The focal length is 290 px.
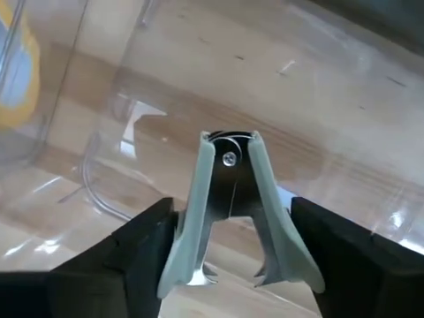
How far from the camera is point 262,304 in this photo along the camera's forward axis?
18.5cm

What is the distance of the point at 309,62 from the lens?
149 mm

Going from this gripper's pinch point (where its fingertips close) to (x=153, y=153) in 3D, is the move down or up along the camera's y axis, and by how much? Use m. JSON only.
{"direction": "up", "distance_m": 0.022}

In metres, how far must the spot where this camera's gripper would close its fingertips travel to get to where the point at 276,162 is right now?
0.06

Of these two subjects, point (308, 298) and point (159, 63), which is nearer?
point (159, 63)

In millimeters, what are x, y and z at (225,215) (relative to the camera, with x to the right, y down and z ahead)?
(5, 19, 98)

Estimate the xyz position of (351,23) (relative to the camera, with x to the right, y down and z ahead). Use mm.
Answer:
(70, -68, 145)

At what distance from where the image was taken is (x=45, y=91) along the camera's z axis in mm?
157

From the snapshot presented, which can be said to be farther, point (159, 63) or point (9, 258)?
point (9, 258)

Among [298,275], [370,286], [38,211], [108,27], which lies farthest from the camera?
[38,211]

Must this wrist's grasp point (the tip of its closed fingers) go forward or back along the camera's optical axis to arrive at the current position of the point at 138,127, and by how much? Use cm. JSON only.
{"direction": "forward", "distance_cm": 5.1}

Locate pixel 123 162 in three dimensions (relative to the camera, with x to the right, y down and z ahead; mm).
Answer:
(-51, 2, 164)

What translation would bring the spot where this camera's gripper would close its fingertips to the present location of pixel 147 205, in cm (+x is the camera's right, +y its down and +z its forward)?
(-4.7, 0.8, 6.1)

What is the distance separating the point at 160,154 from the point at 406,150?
136 millimetres

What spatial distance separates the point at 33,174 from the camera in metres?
0.17

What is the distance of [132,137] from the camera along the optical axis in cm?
16.1

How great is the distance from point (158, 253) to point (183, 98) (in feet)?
0.31

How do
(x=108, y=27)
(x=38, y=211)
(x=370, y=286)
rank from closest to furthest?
(x=370, y=286)
(x=108, y=27)
(x=38, y=211)

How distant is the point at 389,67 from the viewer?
14.9 cm

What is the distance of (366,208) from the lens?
16.6cm

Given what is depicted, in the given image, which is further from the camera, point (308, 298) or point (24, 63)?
point (308, 298)

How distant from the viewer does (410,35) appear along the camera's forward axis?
0.462ft

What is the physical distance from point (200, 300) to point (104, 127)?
12.4cm

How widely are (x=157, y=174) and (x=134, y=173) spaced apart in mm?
13

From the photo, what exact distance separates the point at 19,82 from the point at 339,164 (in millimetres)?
181

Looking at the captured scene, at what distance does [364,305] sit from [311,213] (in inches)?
1.18

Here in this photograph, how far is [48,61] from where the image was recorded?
153 millimetres
